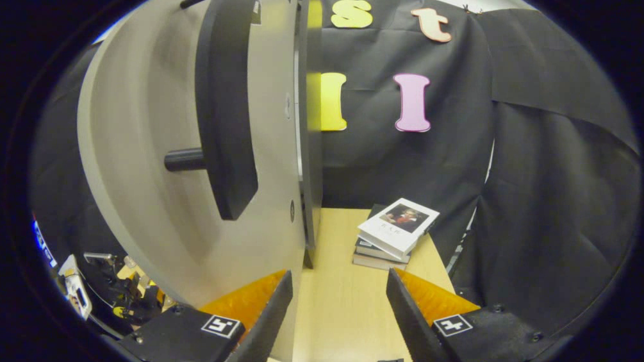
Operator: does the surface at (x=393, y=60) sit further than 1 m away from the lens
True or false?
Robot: false
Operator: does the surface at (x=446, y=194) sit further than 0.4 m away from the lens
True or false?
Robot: true
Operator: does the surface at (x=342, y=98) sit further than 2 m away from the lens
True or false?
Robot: false
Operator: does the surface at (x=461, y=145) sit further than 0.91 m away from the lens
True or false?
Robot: false
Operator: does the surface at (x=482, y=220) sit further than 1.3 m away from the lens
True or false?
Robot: false
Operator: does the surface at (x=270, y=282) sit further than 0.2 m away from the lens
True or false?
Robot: false
